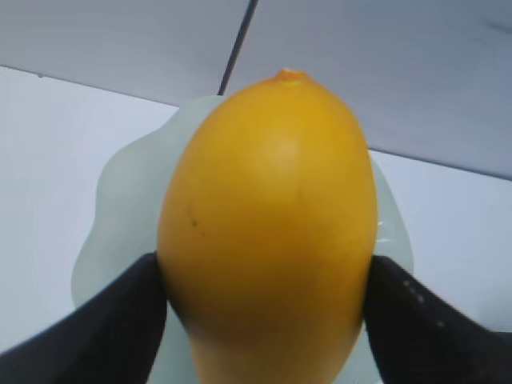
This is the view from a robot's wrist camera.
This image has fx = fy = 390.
### As viewed from the wrist camera, by how much is the mango at (268, 232) above or below the gripper's line? Roughly is fine.
0.03 meters up

